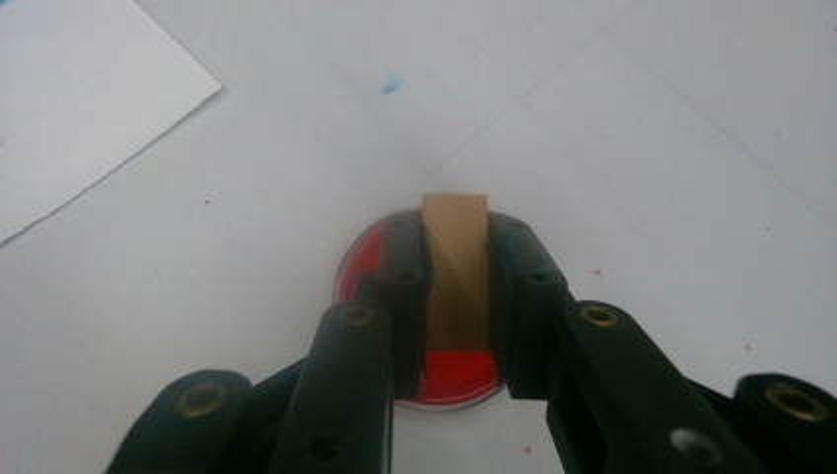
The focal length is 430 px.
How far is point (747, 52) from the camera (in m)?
0.24
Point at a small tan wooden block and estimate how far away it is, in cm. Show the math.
Location: (455, 212)
Edges: (454, 195), (459, 349)
Span in pixels = sqrt((459 - 454)**2 + (349 - 195)**2) = 154 px
Physical span ~ 3.6 cm
Depth = focal length * physical span / span in pixels = 430 * 3.6 / 154 = 10.1 cm
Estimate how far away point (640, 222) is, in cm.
20.1
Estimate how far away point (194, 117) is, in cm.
19.0
